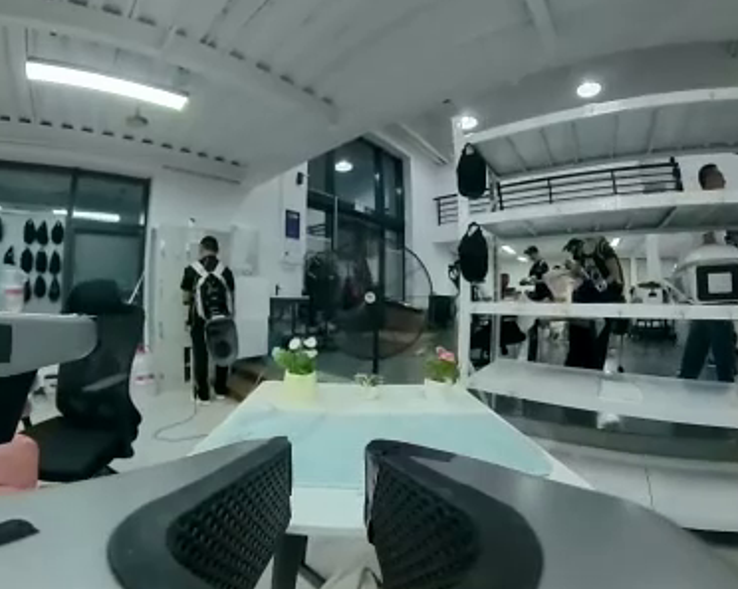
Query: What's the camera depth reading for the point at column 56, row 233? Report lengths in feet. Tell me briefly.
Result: Roughly 7.3 feet.
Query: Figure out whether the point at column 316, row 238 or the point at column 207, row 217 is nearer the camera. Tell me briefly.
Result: The closer one is the point at column 207, row 217.
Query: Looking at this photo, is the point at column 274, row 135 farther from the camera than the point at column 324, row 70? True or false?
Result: True.
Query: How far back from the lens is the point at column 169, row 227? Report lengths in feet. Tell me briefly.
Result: I'd say 9.0 feet.
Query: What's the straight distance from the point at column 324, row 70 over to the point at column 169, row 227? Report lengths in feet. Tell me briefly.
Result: I get 7.2 feet.
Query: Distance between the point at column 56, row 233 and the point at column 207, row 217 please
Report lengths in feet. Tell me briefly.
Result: Around 6.0 feet.
